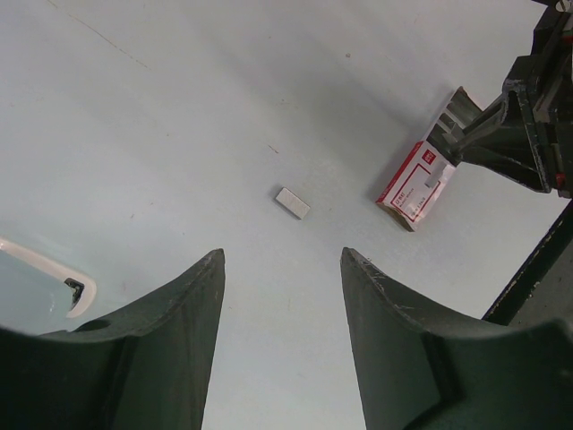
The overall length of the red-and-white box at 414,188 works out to 6.9 cm.
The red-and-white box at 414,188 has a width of 4.1 cm.
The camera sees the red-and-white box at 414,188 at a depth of 29.5 cm.
